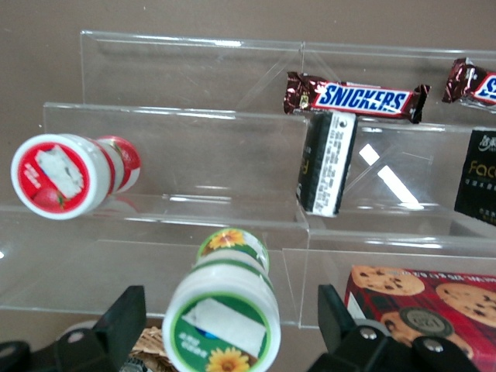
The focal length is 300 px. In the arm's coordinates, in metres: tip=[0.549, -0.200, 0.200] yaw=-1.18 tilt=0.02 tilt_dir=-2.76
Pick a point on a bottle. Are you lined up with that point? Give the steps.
Bottle: pixel (225, 318)
Going straight down, the gripper lands at: (232, 289)
Offset right in the picture ~ -0.002 m
Offset up in the picture ~ -0.002 m
Picture right, in the arm's axes = (cos(yaw), sin(yaw)) = (cos(-1.18), sin(-1.18)) = (0.381, -0.925)
Picture up, in the arm's axes = (-sin(yaw), cos(yaw)) = (0.925, 0.381)
Move = offset right * picture right + offset up * picture up = -0.002 * (0.381, -0.925) + (-0.002) * (0.925, 0.381) = (-0.003, 0.001) m
Goal = tip + move = (0.549, -0.200) + (-0.003, 0.001) = (0.546, -0.199) m
Distance to move = sqrt((-0.003)**2 + 0.001**2) = 0.003 m
Lined up (within 0.02 m)? 0.003 < 0.02, so yes
